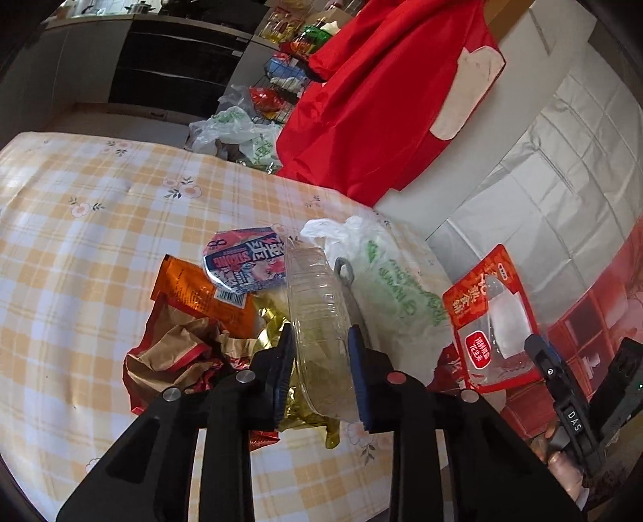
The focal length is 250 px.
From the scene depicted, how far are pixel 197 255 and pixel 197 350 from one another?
0.15 m

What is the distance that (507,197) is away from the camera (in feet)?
1.97

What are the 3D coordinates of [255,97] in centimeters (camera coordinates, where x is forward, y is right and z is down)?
(103.0, -33.1, -87.9)

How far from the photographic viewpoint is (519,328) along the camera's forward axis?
0.567 ft

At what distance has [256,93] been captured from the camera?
104.1 centimetres

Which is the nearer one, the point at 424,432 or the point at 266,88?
the point at 424,432

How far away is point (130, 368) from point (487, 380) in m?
0.34

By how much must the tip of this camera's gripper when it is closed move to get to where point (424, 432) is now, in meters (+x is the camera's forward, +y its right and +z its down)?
(-0.079, 0.028, 0.010)

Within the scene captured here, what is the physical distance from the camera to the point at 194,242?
0.920 feet

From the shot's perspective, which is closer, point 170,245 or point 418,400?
point 418,400

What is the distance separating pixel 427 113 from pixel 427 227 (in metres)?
0.43

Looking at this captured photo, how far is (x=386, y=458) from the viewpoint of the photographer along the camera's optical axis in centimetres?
21.9

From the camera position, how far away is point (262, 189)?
0.43m

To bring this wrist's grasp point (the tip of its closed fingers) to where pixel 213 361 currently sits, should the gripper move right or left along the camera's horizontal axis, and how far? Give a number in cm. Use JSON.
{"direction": "left", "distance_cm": 8.1}

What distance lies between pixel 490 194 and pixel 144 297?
2.918 ft

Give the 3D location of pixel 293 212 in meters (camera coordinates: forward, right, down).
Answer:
(0.437, -0.046, -0.098)

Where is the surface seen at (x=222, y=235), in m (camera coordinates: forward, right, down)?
(0.276, -0.115, -0.037)

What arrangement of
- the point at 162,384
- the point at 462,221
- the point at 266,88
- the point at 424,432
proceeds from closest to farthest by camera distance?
the point at 424,432
the point at 162,384
the point at 462,221
the point at 266,88

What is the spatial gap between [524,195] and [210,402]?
888mm

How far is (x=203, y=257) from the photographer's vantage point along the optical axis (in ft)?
0.82

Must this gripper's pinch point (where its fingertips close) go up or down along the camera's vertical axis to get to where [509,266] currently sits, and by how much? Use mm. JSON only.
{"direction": "up", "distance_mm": 36}

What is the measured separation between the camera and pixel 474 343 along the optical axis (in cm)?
23.7

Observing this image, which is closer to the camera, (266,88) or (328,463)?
(328,463)

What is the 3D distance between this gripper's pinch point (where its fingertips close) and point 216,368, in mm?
97

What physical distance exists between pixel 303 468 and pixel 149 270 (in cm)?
25.6

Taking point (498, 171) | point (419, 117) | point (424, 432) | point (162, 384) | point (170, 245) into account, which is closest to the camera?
point (424, 432)

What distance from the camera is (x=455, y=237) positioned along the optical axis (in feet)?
2.47
